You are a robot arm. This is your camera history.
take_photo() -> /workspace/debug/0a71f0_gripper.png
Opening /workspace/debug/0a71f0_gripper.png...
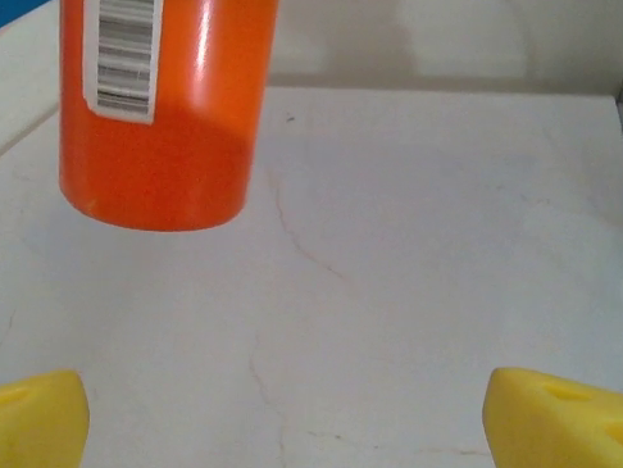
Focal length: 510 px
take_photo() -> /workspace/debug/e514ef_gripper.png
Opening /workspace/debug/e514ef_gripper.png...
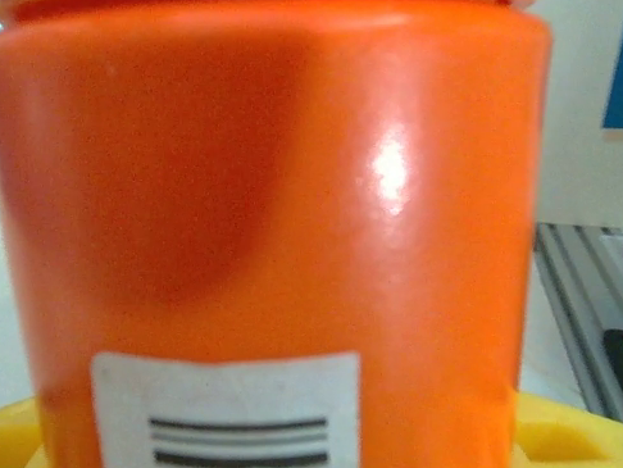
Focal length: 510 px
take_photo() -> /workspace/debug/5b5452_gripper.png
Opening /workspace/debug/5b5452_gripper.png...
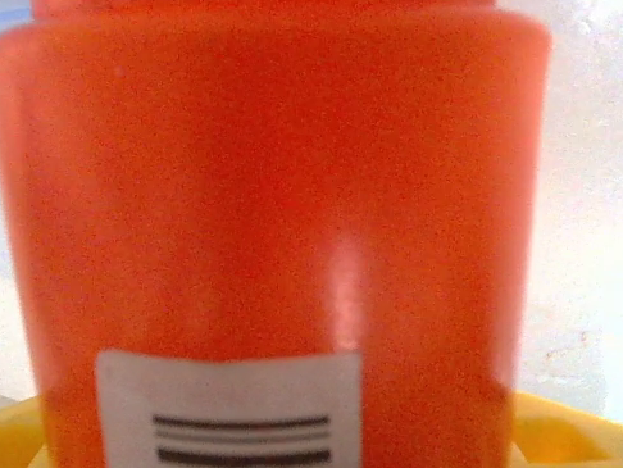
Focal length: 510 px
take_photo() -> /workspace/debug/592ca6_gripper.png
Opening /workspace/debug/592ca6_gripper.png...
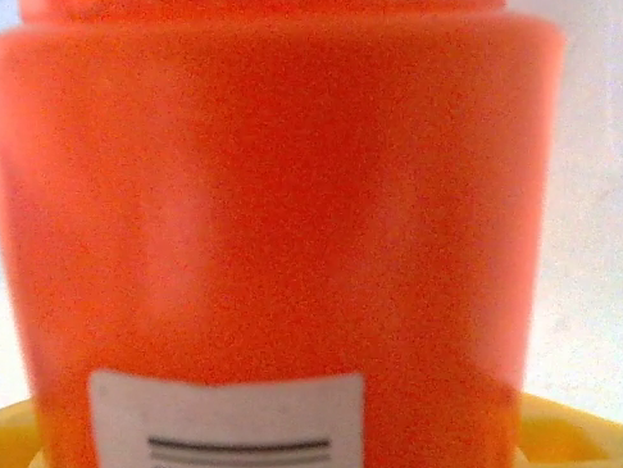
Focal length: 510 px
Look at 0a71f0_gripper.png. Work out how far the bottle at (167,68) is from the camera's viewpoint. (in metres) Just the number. 0.105
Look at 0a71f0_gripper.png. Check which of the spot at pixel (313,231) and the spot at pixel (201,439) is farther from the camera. spot at pixel (313,231)
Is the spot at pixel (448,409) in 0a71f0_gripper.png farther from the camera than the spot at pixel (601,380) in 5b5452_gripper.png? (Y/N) Y
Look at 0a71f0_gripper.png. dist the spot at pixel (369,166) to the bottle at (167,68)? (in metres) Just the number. 0.422
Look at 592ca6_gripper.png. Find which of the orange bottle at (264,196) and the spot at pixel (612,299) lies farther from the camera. spot at pixel (612,299)
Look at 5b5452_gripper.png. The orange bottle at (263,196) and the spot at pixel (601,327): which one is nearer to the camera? orange bottle at (263,196)
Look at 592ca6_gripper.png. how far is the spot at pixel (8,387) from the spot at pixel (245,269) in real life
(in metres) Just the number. 0.325
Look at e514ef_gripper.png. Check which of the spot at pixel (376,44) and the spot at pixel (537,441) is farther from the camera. spot at pixel (537,441)
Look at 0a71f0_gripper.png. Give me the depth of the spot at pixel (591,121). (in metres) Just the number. 0.533
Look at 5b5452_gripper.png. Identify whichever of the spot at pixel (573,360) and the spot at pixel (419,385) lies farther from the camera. spot at pixel (573,360)
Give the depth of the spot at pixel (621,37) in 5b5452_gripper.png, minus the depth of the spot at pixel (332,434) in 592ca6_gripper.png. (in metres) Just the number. 0.037
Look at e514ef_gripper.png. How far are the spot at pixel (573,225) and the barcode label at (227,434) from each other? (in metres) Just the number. 0.685
